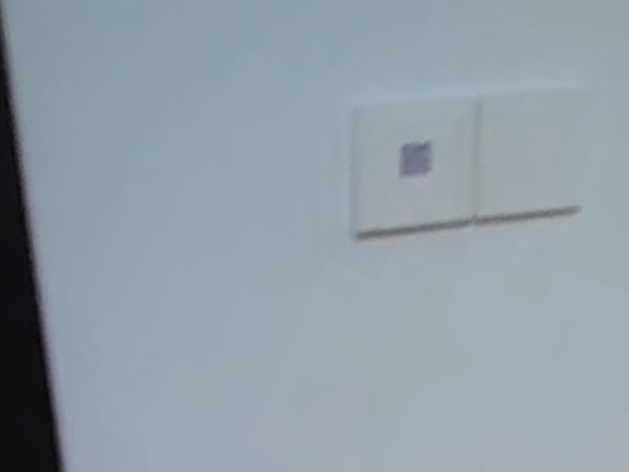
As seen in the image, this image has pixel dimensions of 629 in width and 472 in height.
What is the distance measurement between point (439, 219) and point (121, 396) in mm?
284

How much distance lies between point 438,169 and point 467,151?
0.078ft

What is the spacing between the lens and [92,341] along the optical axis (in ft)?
1.894

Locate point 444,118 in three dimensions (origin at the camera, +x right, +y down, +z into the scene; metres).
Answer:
(0.085, -0.077, 0.530)

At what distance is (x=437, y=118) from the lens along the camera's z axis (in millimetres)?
527

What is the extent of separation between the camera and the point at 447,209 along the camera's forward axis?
0.564 meters

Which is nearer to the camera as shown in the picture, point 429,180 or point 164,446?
point 429,180

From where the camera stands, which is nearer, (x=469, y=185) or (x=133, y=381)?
(x=469, y=185)

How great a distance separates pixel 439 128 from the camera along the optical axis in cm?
53.2

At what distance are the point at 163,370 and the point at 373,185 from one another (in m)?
0.251

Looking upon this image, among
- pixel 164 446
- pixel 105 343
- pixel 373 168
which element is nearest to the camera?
pixel 373 168

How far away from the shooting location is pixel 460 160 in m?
0.551

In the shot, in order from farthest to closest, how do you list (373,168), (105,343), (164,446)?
(164,446), (105,343), (373,168)

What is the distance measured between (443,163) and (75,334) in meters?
0.280

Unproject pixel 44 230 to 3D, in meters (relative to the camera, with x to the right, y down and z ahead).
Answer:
(-0.167, -0.003, 0.490)

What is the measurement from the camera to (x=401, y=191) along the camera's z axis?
537 millimetres

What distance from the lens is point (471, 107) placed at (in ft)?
1.762

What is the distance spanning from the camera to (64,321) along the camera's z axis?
0.542m

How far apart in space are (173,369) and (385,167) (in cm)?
26.5

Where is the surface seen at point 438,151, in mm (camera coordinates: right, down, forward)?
(83, -56, 538)

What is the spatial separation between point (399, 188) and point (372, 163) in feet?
0.091

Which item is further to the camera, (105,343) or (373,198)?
(105,343)

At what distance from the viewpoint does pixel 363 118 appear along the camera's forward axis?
509 millimetres
